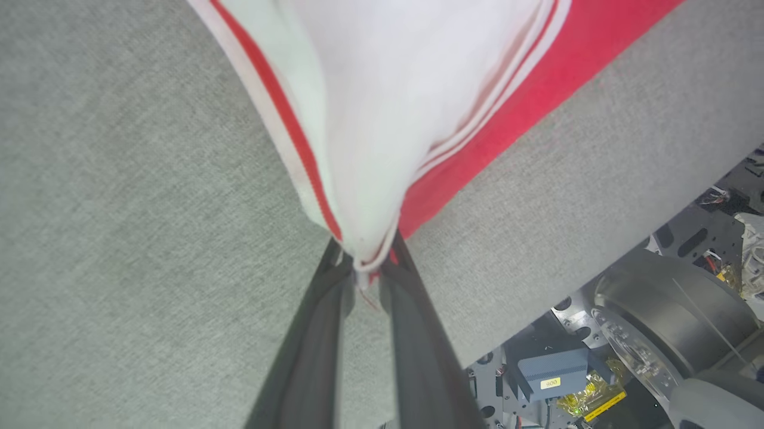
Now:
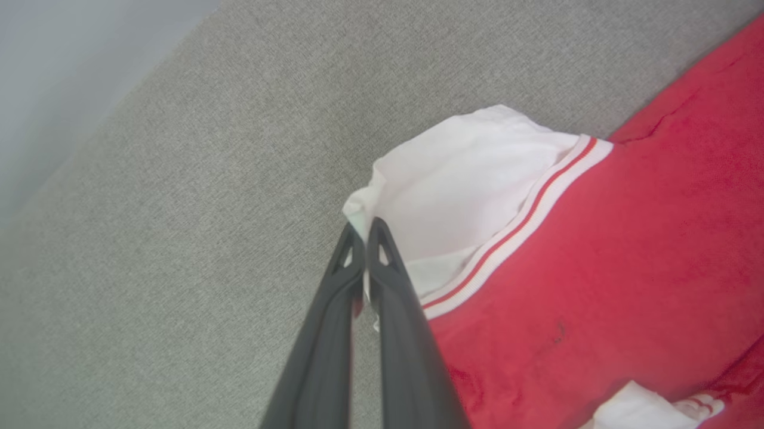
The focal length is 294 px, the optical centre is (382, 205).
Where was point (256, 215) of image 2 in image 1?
out of view
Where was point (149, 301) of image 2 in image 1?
out of view
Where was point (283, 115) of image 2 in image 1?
out of view
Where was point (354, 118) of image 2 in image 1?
out of view
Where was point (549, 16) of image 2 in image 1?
out of view
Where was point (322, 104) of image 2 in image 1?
out of view
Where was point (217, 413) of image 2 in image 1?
out of view
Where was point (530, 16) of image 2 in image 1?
out of view
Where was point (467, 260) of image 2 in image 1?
out of view
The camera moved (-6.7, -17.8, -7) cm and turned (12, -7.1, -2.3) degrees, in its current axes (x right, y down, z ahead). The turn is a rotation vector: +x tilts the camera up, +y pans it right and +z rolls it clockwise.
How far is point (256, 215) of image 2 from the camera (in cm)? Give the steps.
In image 1: out of view, so can't triangulate
Depth ≈ 19.2 cm
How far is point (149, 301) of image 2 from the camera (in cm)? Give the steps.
In image 1: out of view, so can't triangulate
Depth ≈ 19.8 cm
